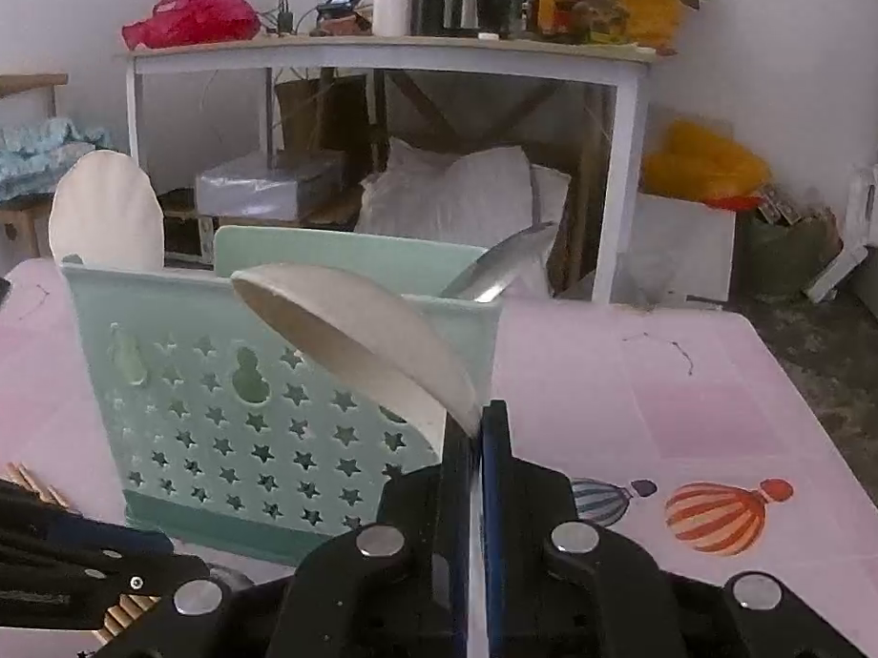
[request] If image x increased to the left instead, would the x of the white paddle minus the x of the white ladle be negative or positive?
1) positive
2) negative
[reply] 1
[request] Under the rule 'ignore the white ladle unless it is the farther of it and the white paddle from the lens', is the white ladle ignored?
1) no
2) yes
[reply] 2
[request] If you stood behind the camera looking the way it points, which hand would be on the side of the white paddle: left or right?
1) left
2) right
[reply] 1
